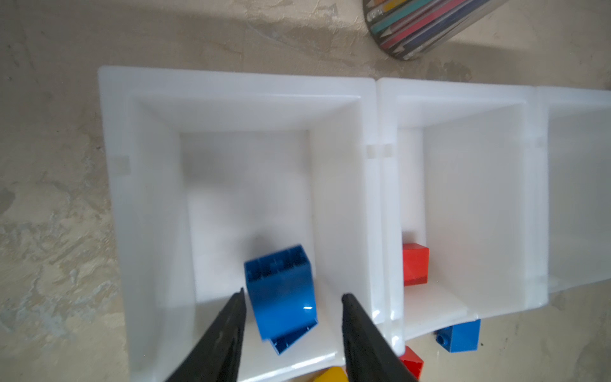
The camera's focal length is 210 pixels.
camera to the small blue plastic brick @ (459, 337) distance pls
(Unit: cm) A rough figure will do.
The camera is 22 centimetres from the small blue plastic brick @ (459, 337).

camera to the blue lego @ (278, 273) distance pls
(Unit: cm) A rough figure will do.
The camera is 14 centimetres from the blue lego @ (278, 273).

In order to align with the small blue plastic brick @ (459, 337), should the arm translate left or right?
Right for the small blue plastic brick @ (459, 337).

How far laterally do the gripper fingers have to travel to be aligned with the blue lego @ (278, 273) in cm? A rough figure will do.
Estimate: 1 centimetre left.

